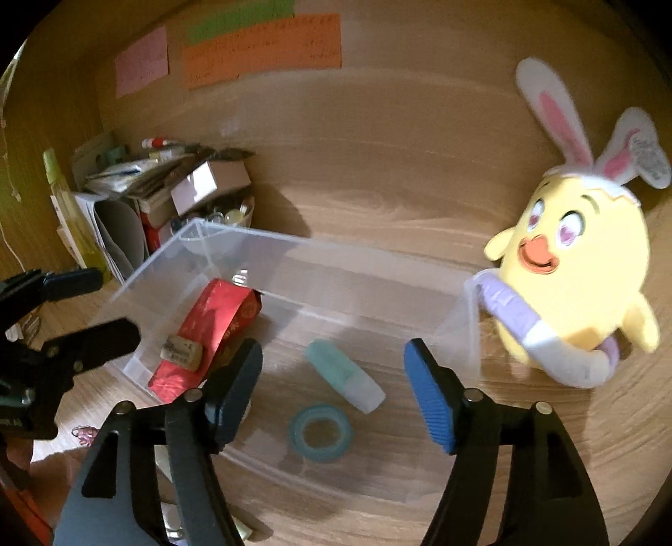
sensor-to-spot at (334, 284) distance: 22 centimeters
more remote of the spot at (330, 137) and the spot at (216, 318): The spot at (330, 137)
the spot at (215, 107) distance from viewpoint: 25 centimeters
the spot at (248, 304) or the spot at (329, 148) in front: The spot at (248, 304)
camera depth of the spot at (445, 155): 22 centimeters
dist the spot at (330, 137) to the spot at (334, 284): 16 centimeters
